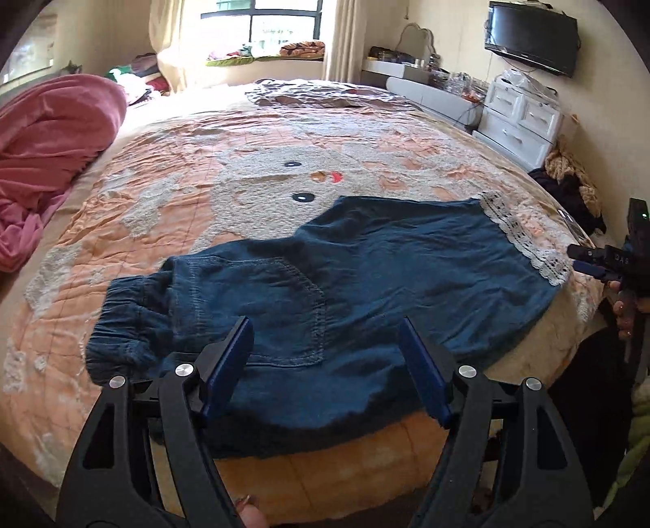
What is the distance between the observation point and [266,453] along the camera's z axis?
119 millimetres

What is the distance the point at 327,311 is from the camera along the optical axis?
190 millimetres

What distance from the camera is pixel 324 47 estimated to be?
6.835 feet

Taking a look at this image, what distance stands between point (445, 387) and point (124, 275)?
0.976 feet

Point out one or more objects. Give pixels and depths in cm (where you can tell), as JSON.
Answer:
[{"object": "back pocket", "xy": [284, 309], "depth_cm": 18.6}, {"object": "pink blanket", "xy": [49, 142]}, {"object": "peach quilted bedspread", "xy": [244, 195], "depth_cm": 32.8}]

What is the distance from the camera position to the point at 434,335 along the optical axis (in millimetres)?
179

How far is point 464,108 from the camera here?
1261mm

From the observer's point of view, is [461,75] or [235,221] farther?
[461,75]

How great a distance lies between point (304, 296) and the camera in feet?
0.649

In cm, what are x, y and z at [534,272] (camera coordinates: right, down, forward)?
(27.2, 1.7, 23.9)

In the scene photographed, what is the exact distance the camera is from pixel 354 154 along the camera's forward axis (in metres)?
0.453

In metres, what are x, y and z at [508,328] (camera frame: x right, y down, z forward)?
(0.174, 0.065, 0.183)

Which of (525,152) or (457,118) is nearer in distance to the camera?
(525,152)

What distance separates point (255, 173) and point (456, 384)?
389 millimetres

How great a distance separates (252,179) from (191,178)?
0.378 ft

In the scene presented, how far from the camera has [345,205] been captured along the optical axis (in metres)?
0.278

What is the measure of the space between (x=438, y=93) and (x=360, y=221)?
1.887m

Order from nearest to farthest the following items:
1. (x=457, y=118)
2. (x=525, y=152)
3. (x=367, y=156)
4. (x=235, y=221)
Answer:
1. (x=235, y=221)
2. (x=367, y=156)
3. (x=525, y=152)
4. (x=457, y=118)
